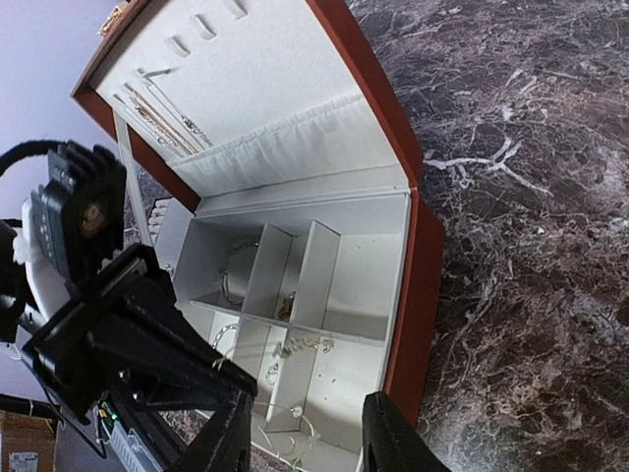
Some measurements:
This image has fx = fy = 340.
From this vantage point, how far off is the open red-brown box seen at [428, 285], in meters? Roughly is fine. 0.19 meters.
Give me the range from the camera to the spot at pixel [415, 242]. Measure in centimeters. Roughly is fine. 18 centimeters.
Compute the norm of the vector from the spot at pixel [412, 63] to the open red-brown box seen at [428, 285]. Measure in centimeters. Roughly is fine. 23 centimeters.
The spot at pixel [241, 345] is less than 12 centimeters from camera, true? No.
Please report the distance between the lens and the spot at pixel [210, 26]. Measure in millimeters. 156 millimeters.
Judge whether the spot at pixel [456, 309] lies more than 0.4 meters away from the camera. No.
